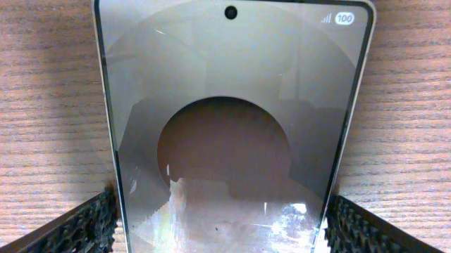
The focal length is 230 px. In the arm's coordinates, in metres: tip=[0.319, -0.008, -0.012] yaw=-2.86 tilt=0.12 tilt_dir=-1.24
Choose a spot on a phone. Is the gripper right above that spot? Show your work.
Phone: at (232, 73)
Spot straight below the gripper: (224, 207)
Error right in the picture ≈ 0.002 m
Error up in the picture ≈ 0.056 m
Picture right, in the arm's axes = (cos(yaw), sin(yaw)) = (cos(-2.86), sin(-2.86)) = (-0.961, -0.278)
Picture up, in the arm's axes = (-sin(yaw), cos(yaw)) = (0.278, -0.961)
Move = error right × picture right + error up × picture up = 0.002 × (-0.961, -0.278) + 0.056 × (0.278, -0.961) = (0.014, -0.054) m
Target = tip + move = (0.319, -0.008) + (0.014, -0.054) = (0.333, -0.062) m
Length of the move = √(0.014² + (-0.054)²) = 0.056 m
Lined up (within 0.02 m)? 0.056 ≥ 0.02, so no
